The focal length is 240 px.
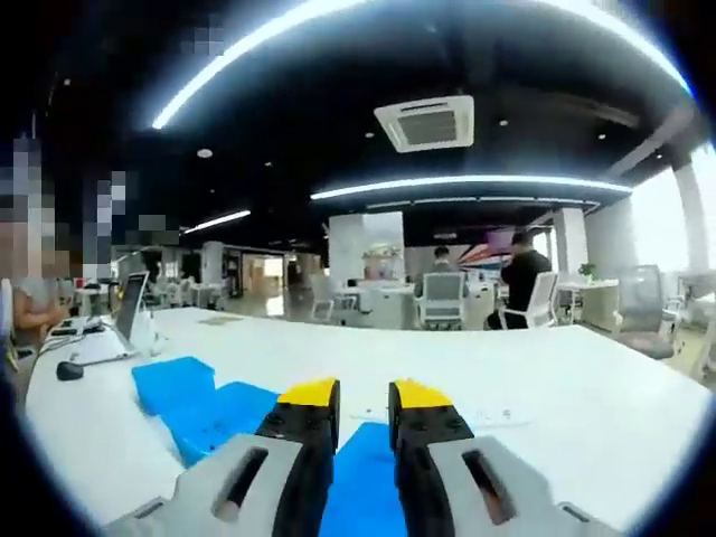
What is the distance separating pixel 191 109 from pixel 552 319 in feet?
13.617

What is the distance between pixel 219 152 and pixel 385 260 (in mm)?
3061

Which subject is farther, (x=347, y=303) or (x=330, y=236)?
(x=330, y=236)

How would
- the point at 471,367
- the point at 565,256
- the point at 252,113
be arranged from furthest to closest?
1. the point at 565,256
2. the point at 252,113
3. the point at 471,367

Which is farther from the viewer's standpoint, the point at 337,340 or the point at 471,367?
the point at 337,340

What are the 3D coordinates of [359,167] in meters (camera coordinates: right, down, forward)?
(-0.032, -1.425, 3.021)

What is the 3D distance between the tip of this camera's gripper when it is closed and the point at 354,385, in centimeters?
37.2

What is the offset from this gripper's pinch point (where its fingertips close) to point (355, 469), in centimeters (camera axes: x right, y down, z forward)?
(-1.9, 15.7, 6.1)

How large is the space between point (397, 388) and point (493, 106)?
2.474 meters

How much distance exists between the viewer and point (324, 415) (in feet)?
0.255

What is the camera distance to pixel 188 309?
129.9 cm

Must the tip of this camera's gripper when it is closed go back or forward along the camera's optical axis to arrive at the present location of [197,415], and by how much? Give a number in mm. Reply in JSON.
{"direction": "forward", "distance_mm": 98}

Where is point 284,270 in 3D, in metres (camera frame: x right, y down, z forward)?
(-1.402, -0.025, 4.149)

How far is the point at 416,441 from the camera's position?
0.065 meters

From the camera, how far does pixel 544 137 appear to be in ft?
5.597

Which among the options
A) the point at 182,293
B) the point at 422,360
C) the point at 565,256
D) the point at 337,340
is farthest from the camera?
the point at 182,293

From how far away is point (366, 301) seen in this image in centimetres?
331.9

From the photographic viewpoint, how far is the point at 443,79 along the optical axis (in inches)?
54.61

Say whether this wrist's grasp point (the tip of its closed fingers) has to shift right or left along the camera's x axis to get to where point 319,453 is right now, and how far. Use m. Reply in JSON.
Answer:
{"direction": "left", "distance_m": 0.025}

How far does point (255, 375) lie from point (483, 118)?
2.617 m

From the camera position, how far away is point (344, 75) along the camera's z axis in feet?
4.776

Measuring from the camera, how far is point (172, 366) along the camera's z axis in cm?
34.8

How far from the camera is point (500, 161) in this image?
243.5 centimetres

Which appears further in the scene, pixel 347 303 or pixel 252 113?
pixel 347 303

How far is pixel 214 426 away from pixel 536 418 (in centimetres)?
48.5

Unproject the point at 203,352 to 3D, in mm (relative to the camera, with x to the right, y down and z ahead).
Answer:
(-479, 246, 567)

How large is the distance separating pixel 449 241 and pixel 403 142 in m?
2.466
